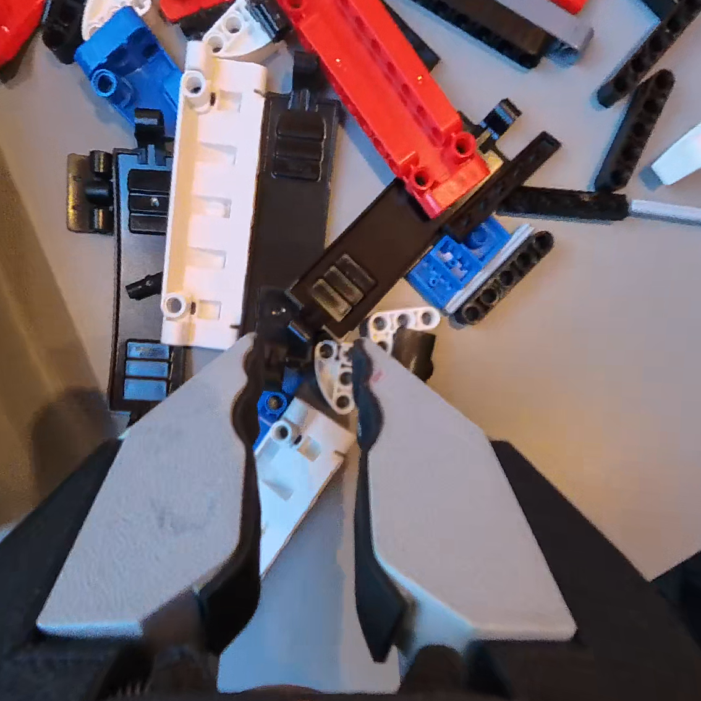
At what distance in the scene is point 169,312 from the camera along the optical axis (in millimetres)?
151

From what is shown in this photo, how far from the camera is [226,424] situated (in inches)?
3.71

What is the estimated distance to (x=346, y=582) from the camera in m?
0.175

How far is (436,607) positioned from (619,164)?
16.2cm

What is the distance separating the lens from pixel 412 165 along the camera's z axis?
164mm

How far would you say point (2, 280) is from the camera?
0.158 m

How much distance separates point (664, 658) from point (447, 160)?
5.63 inches

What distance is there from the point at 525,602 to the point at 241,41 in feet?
0.557

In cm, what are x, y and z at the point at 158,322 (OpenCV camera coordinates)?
(-6.5, -0.9, 16.2)

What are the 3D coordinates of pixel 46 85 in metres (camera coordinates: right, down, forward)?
(-0.098, -0.084, 0.158)

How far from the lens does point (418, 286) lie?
0.567 ft

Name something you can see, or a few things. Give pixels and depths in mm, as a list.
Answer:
- white angled panel (295, 470): 165 mm
- long red panel (373, 72): 165 mm
- long white panel (212, 206): 160 mm

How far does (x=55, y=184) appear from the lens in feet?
0.522

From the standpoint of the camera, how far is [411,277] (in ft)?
0.562
